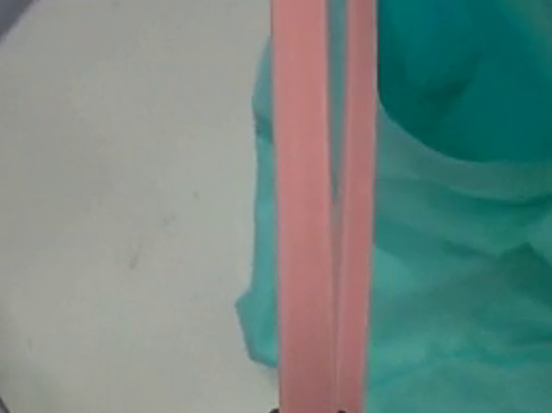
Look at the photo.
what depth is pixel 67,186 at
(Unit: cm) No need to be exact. That's 56 centimeters.
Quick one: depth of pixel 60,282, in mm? About 527 millimeters from the camera.
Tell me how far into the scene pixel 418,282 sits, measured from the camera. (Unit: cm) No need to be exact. Estimated at 36 centimeters.
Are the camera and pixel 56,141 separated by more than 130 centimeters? nope
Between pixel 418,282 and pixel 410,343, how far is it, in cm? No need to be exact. I'd say 3 centimeters.
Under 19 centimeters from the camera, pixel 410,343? nope
